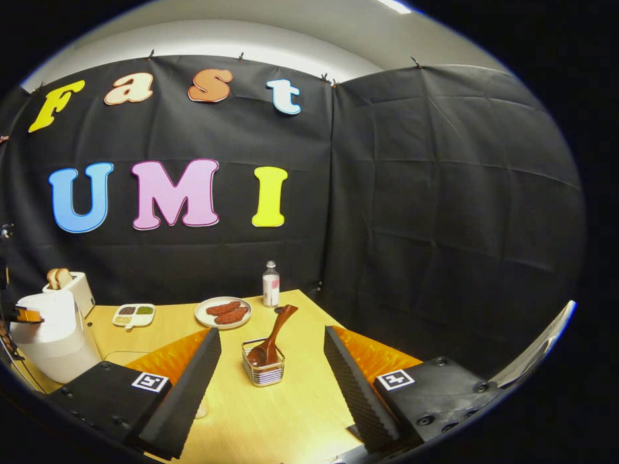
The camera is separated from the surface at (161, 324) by 0.508 m.
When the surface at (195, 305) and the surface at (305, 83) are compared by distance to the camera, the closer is the surface at (195, 305).
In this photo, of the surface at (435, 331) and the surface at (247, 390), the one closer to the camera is the surface at (247, 390).
